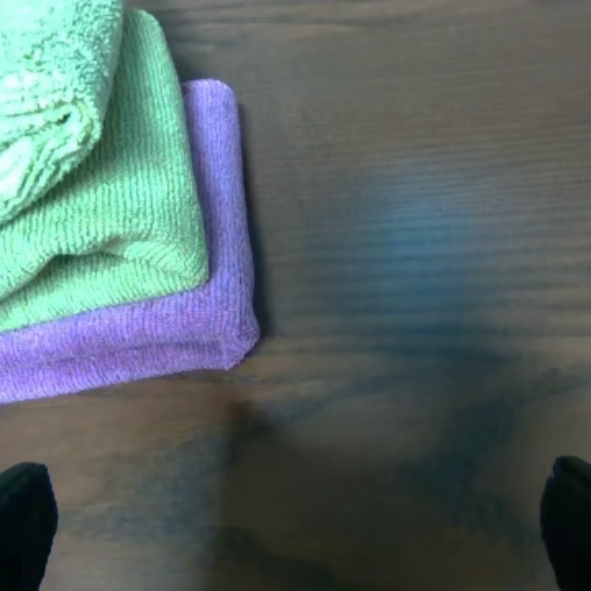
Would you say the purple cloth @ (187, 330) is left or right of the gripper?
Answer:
That's left.
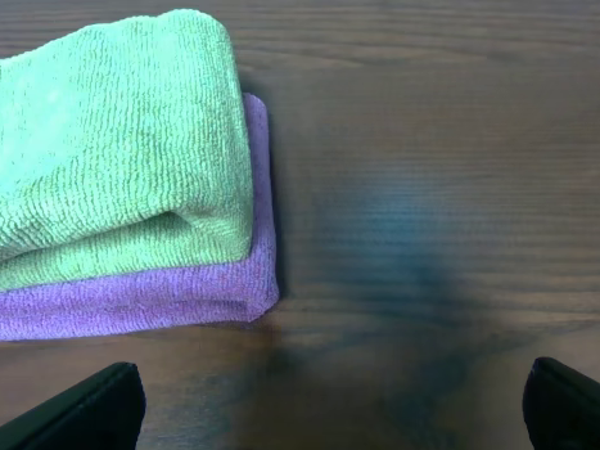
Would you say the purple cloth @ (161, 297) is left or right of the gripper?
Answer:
That's left.
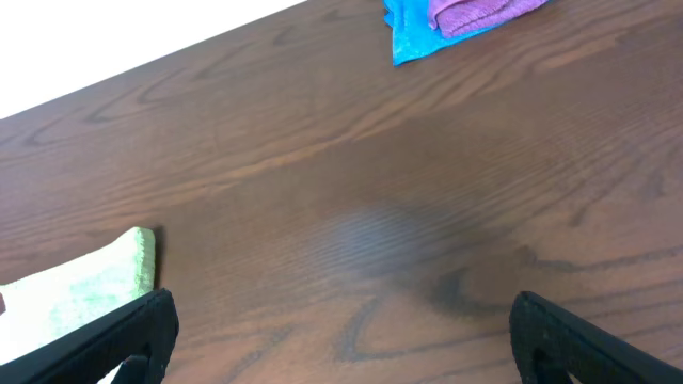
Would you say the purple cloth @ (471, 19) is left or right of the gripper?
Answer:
That's right.
